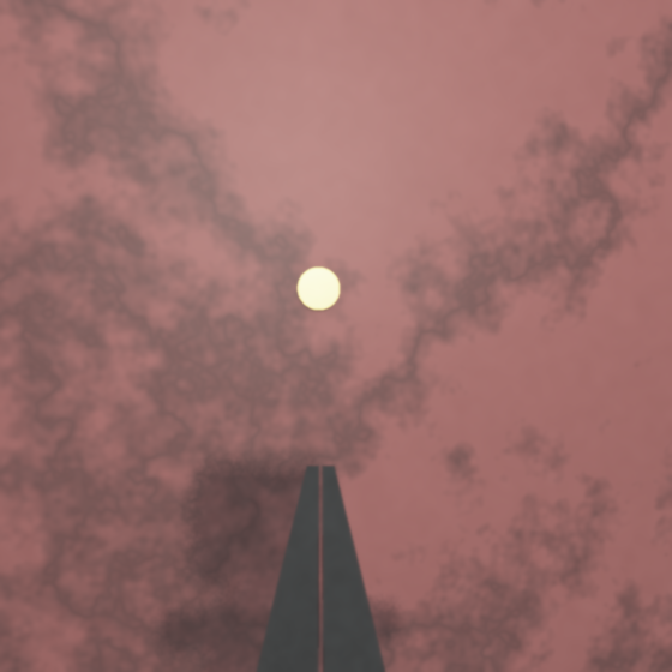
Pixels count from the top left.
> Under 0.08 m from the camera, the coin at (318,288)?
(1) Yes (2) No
(2) No
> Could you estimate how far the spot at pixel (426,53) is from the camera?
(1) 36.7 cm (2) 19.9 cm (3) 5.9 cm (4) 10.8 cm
(2) 19.9 cm
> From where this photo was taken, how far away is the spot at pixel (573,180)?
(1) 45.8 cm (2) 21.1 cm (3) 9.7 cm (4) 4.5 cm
(2) 21.1 cm
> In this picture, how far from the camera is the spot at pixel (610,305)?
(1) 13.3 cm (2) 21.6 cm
(2) 21.6 cm
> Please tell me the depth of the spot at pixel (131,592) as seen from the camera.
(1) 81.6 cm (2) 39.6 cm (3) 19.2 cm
(3) 19.2 cm
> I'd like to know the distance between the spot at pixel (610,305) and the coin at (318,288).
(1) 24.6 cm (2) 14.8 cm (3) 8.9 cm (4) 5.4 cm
(2) 14.8 cm
